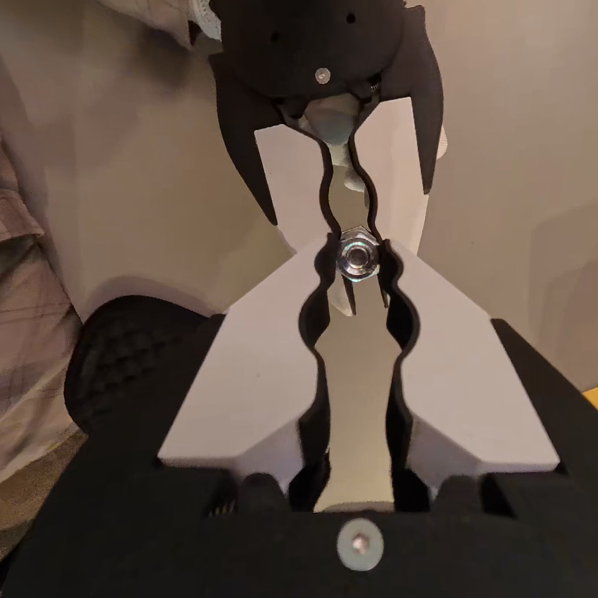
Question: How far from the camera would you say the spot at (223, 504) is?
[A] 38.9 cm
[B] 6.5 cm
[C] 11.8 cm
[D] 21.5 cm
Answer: B

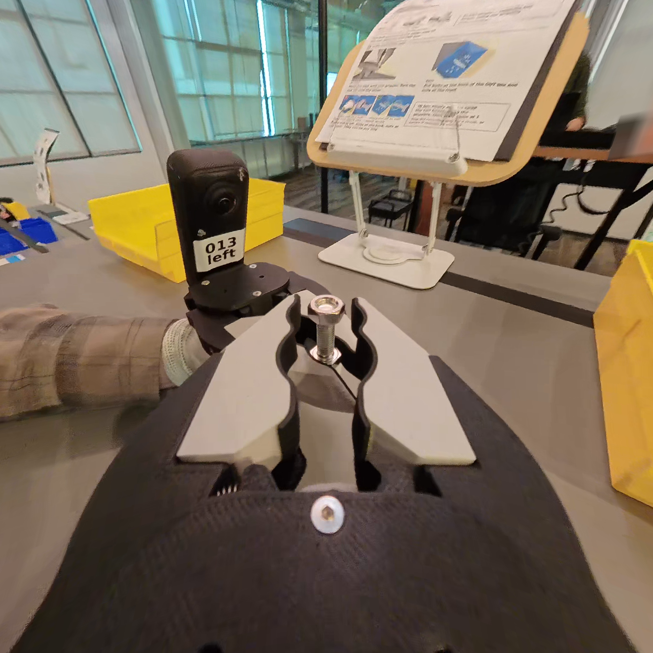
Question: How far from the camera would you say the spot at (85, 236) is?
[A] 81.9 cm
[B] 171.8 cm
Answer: B

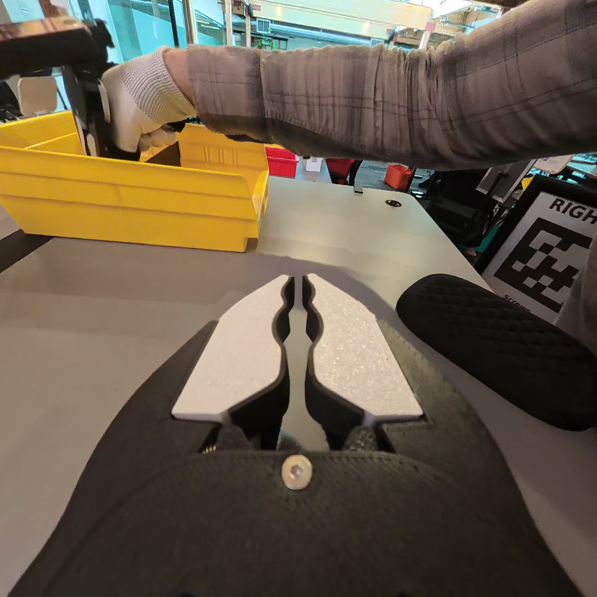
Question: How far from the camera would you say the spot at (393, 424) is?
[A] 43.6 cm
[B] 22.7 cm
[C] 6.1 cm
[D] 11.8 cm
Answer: C

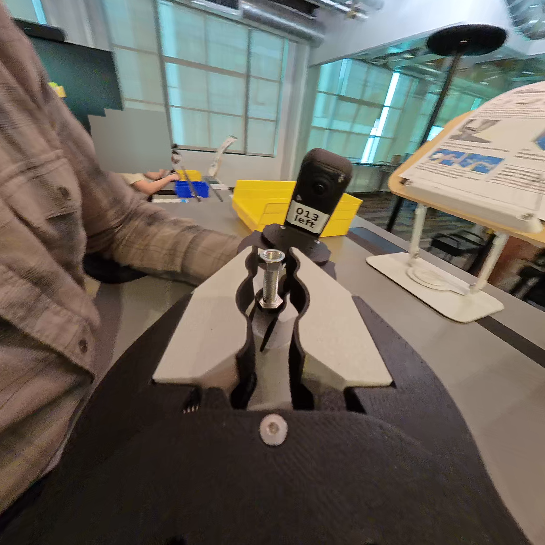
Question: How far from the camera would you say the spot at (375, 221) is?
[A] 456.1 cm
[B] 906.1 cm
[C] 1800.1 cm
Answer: A

